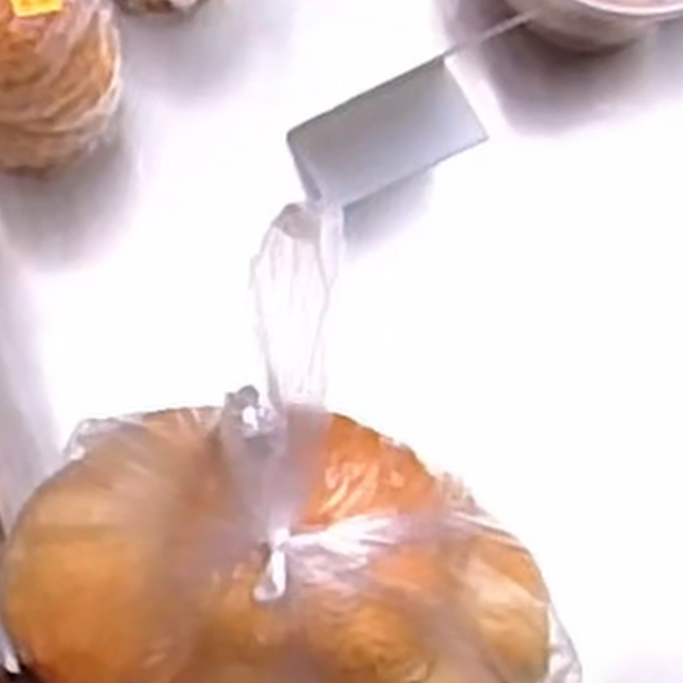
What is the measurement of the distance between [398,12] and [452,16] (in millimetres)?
31

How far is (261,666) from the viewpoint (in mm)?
586

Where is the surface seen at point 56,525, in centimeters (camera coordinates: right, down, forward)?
(-12.0, 7.8, 63.1)

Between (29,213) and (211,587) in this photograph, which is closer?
(211,587)

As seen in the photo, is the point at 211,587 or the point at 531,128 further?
the point at 531,128

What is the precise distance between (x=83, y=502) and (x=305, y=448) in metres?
0.123

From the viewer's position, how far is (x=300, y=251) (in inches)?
20.90

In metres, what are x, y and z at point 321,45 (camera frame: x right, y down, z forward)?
(-0.012, -0.175, 0.885)

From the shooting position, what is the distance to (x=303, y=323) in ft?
1.772

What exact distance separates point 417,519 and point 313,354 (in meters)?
0.086

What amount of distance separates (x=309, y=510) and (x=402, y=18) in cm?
40.0

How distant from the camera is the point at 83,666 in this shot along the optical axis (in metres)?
0.629

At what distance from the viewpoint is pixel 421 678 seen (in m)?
0.598

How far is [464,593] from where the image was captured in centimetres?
61.2

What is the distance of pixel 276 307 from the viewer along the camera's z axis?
53.5 cm

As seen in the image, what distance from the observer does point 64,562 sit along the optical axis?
0.628 m

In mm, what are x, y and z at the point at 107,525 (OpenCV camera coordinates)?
(-97, 76, 620)

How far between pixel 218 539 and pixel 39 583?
4.27 inches

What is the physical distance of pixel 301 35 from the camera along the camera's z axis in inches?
34.98

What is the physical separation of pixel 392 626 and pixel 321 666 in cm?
3.4
